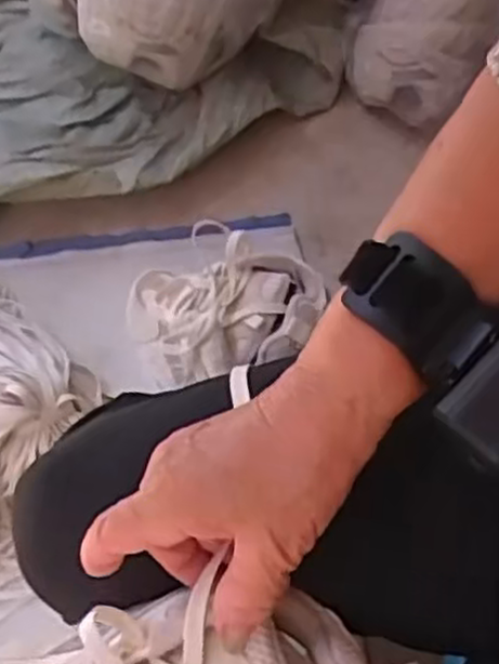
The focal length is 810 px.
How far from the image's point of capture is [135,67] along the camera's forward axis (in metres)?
0.963

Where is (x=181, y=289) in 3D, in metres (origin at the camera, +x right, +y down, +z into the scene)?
(-0.056, -0.036, 0.688)

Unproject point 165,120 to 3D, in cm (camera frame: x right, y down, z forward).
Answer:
(-10.3, -26.2, 102.4)

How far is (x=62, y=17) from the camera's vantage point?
1041 millimetres

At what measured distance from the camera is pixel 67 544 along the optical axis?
0.412 meters

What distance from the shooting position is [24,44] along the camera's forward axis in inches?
43.22

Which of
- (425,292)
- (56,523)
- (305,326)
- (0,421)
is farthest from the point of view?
(0,421)

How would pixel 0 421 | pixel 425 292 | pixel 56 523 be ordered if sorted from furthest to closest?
pixel 0 421
pixel 56 523
pixel 425 292

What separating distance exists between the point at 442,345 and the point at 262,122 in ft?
2.348

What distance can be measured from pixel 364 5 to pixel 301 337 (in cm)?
59.7

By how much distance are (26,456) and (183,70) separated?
0.504m

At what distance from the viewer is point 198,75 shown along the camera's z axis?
102.0 cm

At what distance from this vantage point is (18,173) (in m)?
0.914

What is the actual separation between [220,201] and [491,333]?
2.214 ft

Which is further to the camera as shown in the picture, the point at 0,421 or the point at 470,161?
the point at 0,421

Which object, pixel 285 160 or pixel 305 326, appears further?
pixel 285 160

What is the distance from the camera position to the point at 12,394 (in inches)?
29.25

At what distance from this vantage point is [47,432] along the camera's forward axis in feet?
2.462

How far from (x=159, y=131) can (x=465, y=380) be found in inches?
31.36

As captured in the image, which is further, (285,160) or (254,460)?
(285,160)

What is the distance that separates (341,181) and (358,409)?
0.694m

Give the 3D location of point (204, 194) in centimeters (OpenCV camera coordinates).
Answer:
(-5.0, -15.7, 93.7)

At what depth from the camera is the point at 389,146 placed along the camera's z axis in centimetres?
98.0
